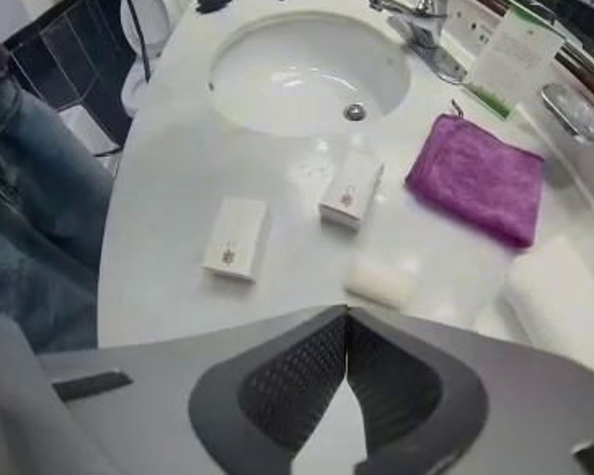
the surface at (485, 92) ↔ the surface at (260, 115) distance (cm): 41.4
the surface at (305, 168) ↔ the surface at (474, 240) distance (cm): 19.2
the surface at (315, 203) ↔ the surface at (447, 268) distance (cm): 14.2
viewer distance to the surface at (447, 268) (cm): 20.4
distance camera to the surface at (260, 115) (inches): 18.0
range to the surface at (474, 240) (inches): 8.2
